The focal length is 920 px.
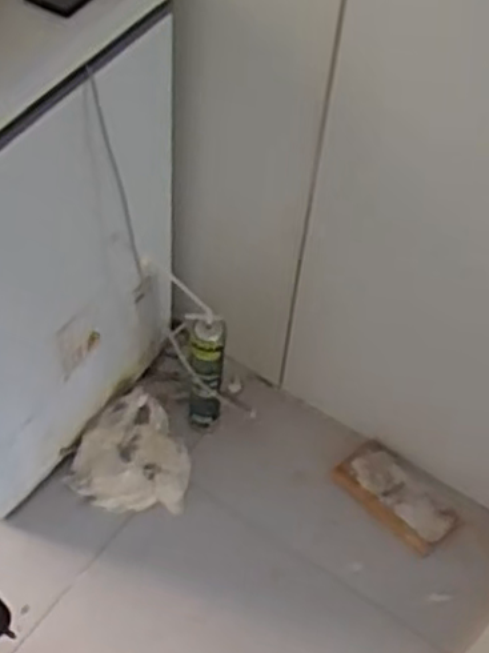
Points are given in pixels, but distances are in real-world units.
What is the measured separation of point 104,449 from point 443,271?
2.296ft

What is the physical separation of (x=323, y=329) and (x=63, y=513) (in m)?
0.611

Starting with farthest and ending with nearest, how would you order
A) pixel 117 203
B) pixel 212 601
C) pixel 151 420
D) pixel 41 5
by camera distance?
pixel 151 420 → pixel 212 601 → pixel 117 203 → pixel 41 5

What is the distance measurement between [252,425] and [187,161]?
54.0cm

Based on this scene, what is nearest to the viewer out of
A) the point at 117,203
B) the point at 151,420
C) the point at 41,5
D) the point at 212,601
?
the point at 41,5

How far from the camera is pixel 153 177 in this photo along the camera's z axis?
167.1 cm

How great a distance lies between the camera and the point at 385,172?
145.2cm

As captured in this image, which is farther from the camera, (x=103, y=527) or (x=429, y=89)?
(x=103, y=527)

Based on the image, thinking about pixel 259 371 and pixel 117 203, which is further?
pixel 259 371

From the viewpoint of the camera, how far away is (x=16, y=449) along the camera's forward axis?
1627mm

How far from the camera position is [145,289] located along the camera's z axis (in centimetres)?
166.4

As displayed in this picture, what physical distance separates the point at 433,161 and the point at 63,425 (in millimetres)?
794

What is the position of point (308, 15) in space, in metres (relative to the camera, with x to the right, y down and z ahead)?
(0.080, -0.398, 1.251)

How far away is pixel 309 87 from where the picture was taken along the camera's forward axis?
137.6cm

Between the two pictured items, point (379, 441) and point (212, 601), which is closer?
point (212, 601)

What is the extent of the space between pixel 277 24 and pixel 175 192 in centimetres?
49.7

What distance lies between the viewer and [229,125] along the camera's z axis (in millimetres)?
1543

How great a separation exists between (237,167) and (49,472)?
67.1cm

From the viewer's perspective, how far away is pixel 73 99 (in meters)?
1.288

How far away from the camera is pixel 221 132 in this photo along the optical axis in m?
1.557

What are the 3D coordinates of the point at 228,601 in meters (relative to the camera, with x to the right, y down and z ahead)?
(-0.028, 0.499, 1.621)

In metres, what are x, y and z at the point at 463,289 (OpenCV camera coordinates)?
(0.369, -0.059, 1.603)

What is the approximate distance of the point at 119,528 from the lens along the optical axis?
5.564ft
